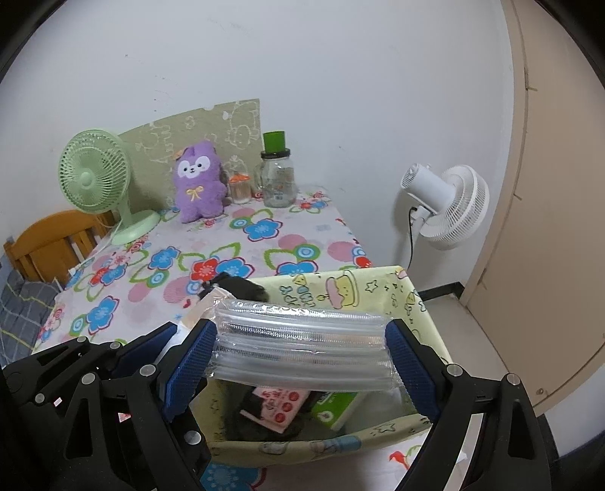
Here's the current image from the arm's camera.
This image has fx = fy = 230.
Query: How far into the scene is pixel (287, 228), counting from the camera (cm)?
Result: I'd say 48.2 cm.
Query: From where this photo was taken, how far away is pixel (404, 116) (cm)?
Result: About 58.1 cm.
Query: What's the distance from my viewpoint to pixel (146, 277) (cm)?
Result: 37.9 cm from the camera.
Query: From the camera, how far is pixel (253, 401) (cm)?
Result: 16.0 cm or so.
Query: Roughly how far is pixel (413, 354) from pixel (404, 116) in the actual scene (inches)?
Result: roughly 29.7 in
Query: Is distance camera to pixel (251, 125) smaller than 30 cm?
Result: No
